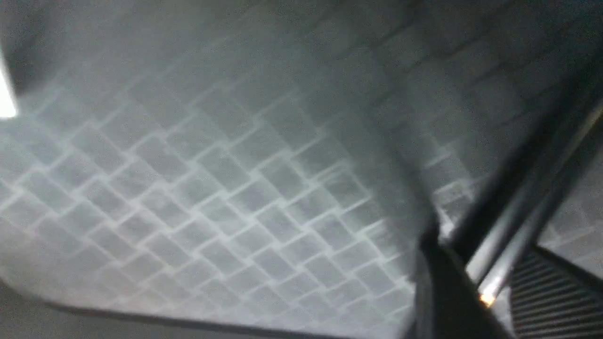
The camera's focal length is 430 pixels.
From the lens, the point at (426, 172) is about 0.114 m away.
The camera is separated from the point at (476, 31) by 0.094 m.
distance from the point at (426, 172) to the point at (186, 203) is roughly 0.068 m
